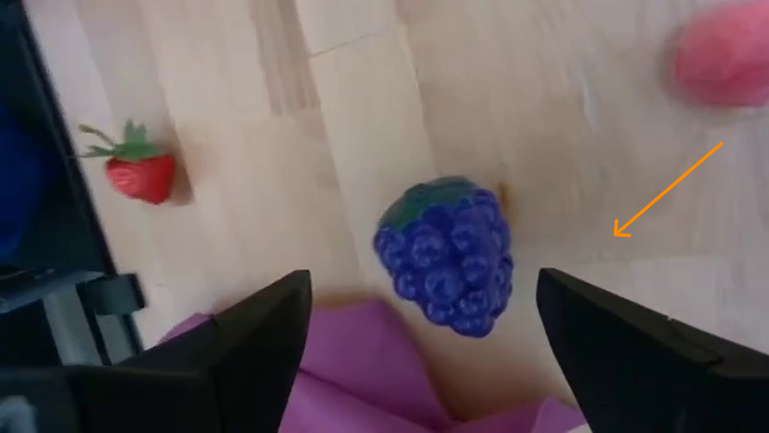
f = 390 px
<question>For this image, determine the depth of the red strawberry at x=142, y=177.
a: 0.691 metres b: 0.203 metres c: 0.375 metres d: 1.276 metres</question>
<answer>b</answer>
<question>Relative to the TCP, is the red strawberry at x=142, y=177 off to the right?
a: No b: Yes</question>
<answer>a</answer>
